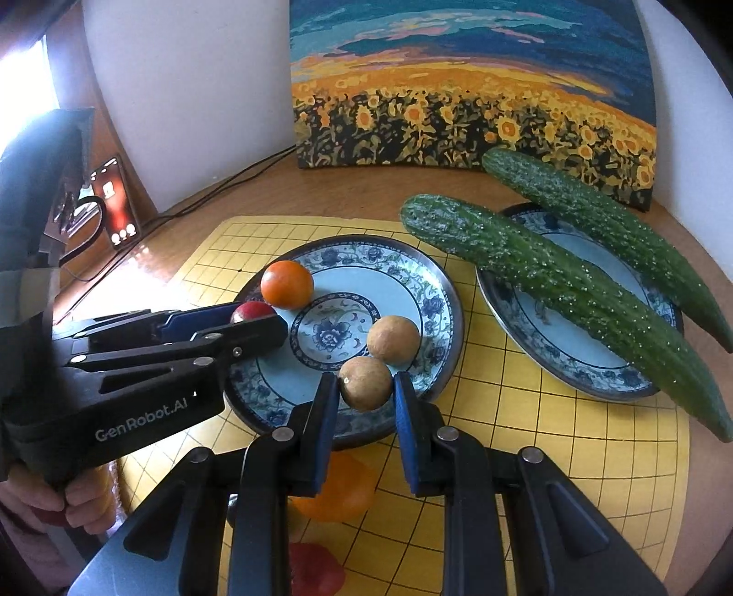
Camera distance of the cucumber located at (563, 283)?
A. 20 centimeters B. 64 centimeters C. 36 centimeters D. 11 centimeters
D
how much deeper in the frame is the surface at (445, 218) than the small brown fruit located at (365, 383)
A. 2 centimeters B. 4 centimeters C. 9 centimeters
B
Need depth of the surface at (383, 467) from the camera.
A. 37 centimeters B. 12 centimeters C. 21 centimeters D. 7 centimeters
B
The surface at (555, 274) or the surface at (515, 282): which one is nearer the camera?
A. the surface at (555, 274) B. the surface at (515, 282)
A
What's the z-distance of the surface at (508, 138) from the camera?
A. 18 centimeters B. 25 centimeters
B
